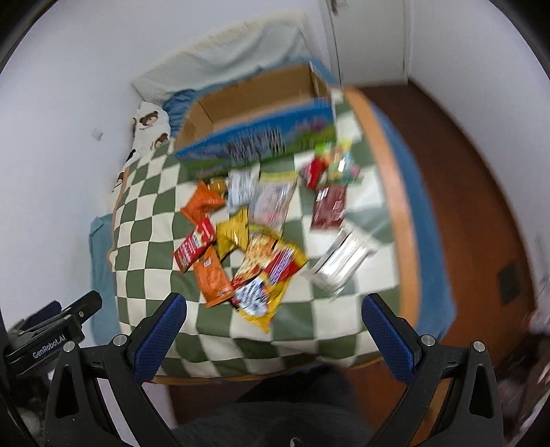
<question>If a printer prints this photo starting from its bottom edge, which of the dark red bar or the orange packet near [213, 274] gets printed first? Return JSON.</question>
<answer>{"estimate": "the orange packet"}</answer>
<question>If every pixel's x is replaced by image width minus x, does the dark red bar then sit to the right or left of the red packet near [193, 246]? Return JSON.</question>
<answer>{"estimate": "left"}</answer>
<question>A vertical line sweeps across the photo from right to left. Which does it reach last, the orange packet near [213, 274] or the dark red bar? Return JSON.</question>
<answer>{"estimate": "the orange packet"}</answer>
